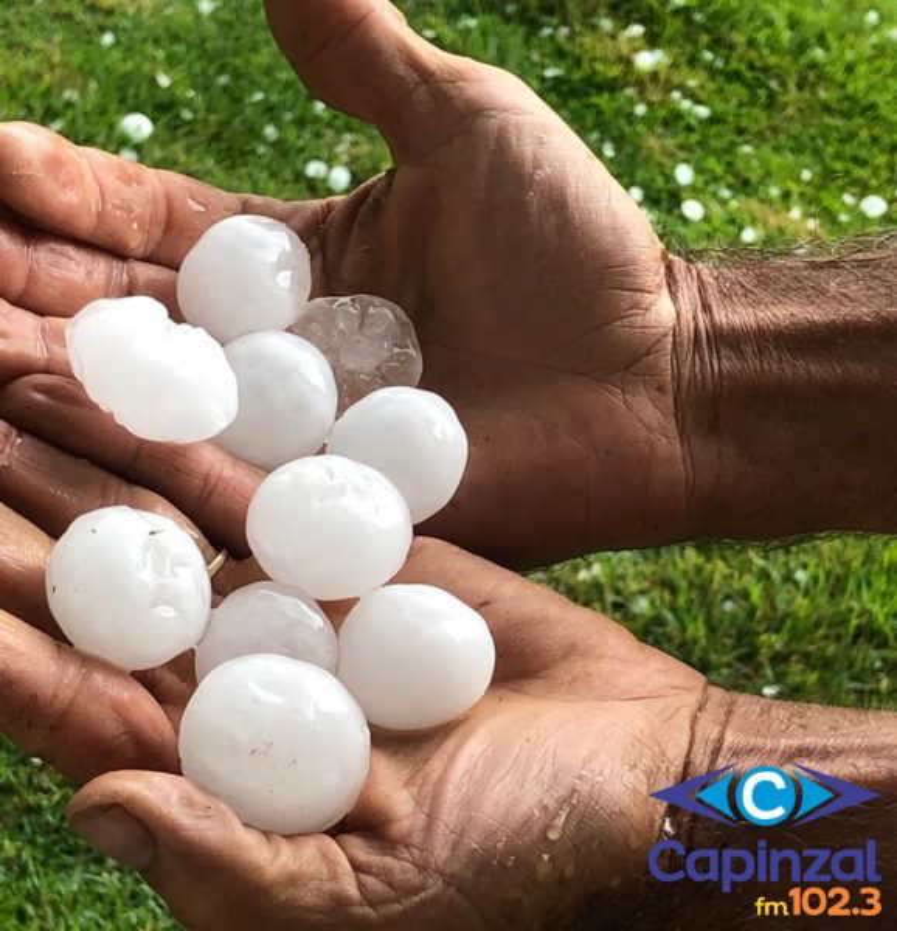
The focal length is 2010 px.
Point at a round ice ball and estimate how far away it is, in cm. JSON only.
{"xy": [277, 744], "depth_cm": 44.0}
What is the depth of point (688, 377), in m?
0.584
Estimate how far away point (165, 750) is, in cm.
44.8
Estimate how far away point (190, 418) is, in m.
0.500
